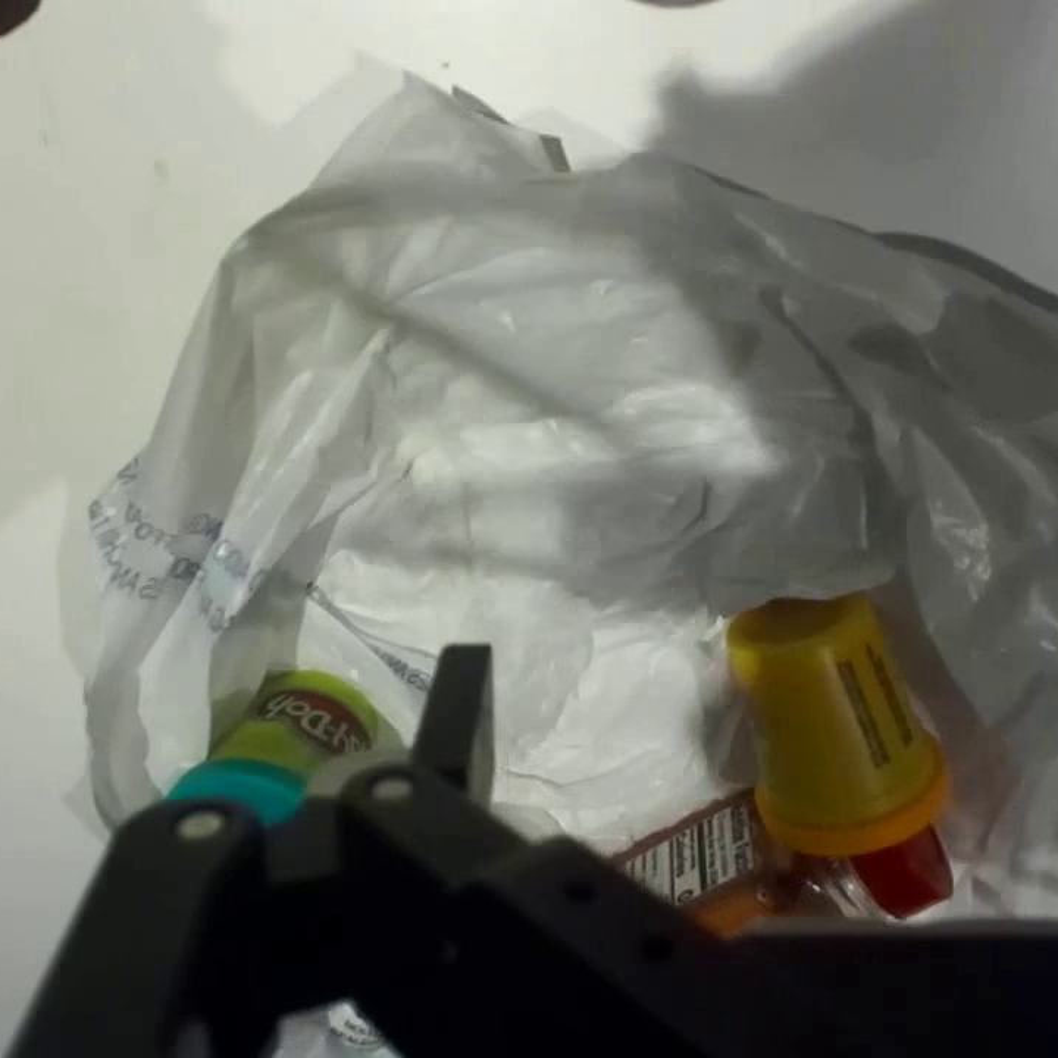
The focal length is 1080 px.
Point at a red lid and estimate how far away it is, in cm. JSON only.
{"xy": [907, 879], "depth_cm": 27.9}
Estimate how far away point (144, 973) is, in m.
0.088
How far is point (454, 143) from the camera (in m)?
0.214
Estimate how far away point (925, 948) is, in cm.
9.4
